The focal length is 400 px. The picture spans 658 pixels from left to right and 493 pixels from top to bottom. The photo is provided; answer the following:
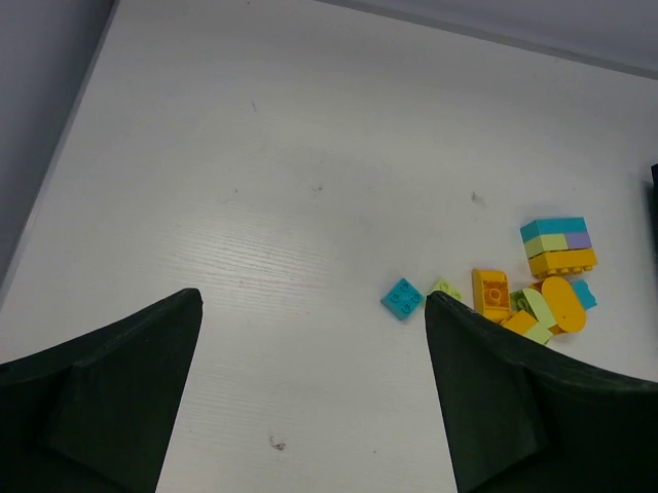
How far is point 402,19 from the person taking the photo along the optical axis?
57.3 cm

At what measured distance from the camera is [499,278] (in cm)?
44.0

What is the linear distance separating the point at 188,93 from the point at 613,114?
581 mm

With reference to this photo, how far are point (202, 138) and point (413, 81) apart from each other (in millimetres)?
286

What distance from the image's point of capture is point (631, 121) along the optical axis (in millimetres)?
567

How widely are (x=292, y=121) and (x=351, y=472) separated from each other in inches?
15.32

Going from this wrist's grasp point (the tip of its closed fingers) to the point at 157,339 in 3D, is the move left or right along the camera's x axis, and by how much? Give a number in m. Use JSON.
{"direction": "left", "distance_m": 0.041}

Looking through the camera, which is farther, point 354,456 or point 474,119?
point 474,119

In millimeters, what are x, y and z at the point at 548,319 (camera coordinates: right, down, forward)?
(236, 71, 421)

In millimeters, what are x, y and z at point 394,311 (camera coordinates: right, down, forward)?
(73, 62, 422)

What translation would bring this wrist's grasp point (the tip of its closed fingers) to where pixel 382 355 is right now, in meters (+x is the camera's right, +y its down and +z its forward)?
(0.066, 0.090, 0.268)

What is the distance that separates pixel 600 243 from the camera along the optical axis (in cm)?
49.7

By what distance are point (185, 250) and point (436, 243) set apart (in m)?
0.278

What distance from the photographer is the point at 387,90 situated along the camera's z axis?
1.709ft

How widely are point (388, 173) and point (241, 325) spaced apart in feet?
0.806

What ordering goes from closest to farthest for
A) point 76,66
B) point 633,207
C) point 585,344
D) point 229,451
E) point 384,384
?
1. point 229,451
2. point 384,384
3. point 585,344
4. point 76,66
5. point 633,207

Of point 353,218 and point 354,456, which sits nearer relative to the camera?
point 354,456

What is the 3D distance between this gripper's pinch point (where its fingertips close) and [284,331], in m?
0.271

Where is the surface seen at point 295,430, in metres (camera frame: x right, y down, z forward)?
(-0.028, 0.171, 0.383)

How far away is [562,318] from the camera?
1.395 feet

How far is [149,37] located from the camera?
49.6 cm

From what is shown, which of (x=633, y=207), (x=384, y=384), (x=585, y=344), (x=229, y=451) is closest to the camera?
(x=229, y=451)

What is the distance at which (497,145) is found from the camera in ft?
1.704

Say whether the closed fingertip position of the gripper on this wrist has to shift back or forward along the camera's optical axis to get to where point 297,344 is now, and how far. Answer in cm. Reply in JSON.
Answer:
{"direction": "forward", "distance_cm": 25.9}

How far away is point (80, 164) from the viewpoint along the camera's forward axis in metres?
0.434

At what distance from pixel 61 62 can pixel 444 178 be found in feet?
1.583
